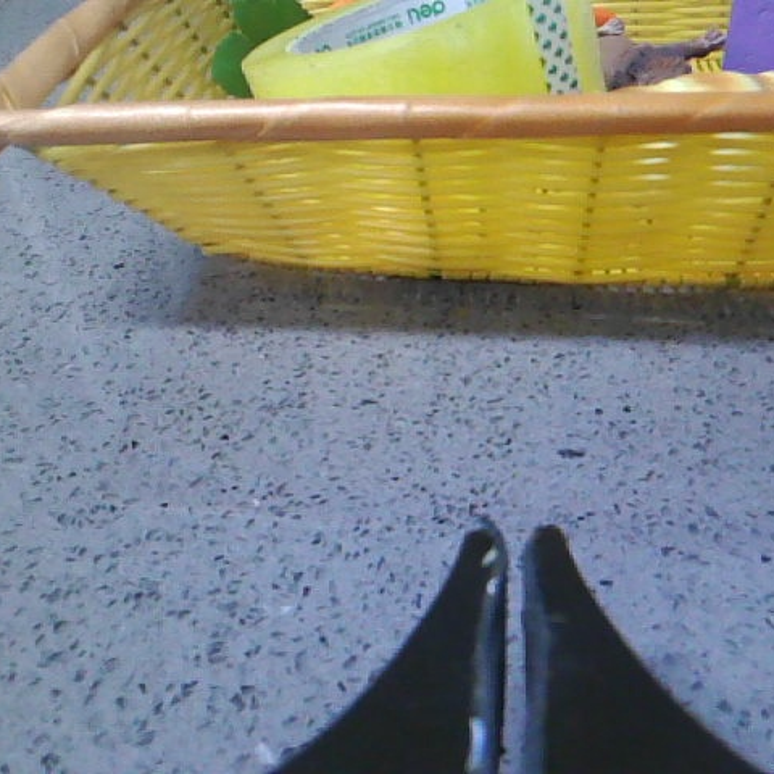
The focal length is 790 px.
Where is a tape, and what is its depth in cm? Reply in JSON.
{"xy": [428, 44], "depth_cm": 21.7}
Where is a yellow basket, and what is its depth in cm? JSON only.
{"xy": [597, 210], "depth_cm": 21.5}
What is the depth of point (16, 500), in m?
0.18
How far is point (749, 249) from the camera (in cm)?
22.7
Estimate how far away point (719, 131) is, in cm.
18.4
